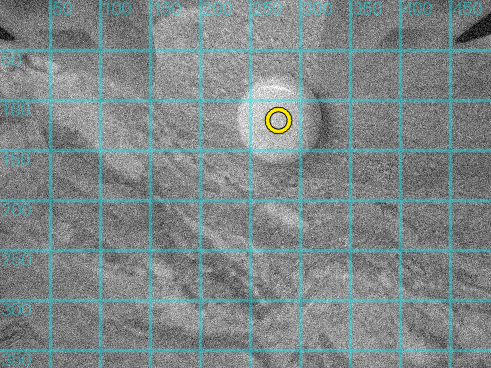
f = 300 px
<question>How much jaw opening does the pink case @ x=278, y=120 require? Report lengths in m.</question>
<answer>0.048</answer>
